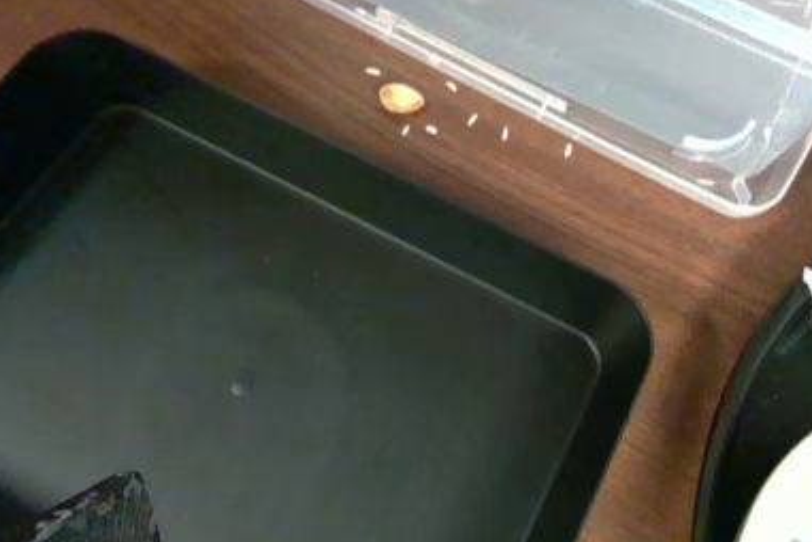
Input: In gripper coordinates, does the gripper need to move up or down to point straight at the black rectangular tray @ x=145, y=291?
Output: down
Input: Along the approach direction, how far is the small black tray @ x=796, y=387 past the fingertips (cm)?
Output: ~16.7 cm
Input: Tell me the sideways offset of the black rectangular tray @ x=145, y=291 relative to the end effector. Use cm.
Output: left by 14.2 cm
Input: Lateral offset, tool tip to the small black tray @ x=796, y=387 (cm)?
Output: right by 12.6 cm
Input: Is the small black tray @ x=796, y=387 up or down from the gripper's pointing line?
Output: down
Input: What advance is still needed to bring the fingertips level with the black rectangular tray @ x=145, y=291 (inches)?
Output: ~6.9 in
